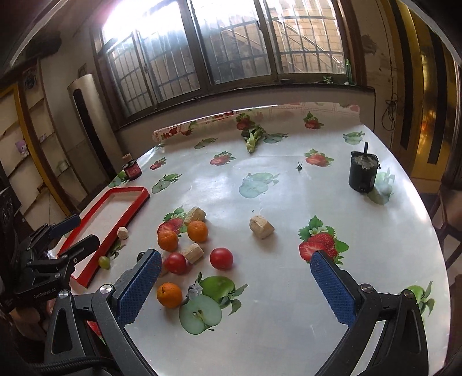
### Estimate depth: the red-rimmed tray. (in cm) Answer in a sentence.
It's 44.9cm away.

### Could you estimate how far the dark jar at <132, 170> is from the camera? (in cm) Answer in a sentence.
It's roughly 54.2cm from the lens.

### What does the red tomato at <222, 259> measure across? (in cm) Tell me briefly.
3.2cm wide.

